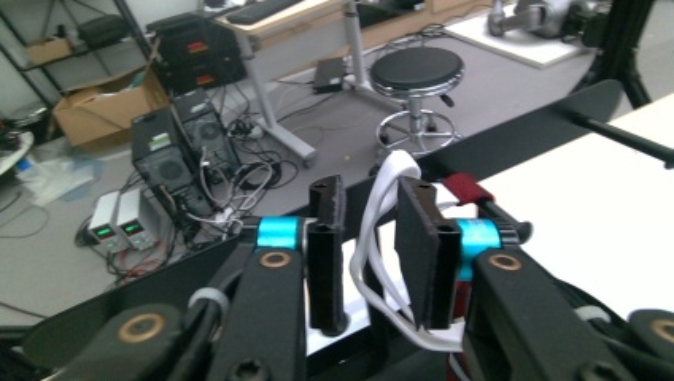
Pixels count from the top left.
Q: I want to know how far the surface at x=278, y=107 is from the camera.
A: 214.4 centimetres
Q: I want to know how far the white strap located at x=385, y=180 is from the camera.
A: 11.3 centimetres
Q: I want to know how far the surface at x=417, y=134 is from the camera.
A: 137.6 centimetres
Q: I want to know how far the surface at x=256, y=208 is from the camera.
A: 145.2 centimetres
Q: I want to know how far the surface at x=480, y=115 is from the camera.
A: 165.0 centimetres
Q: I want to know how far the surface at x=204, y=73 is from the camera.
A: 252.9 centimetres
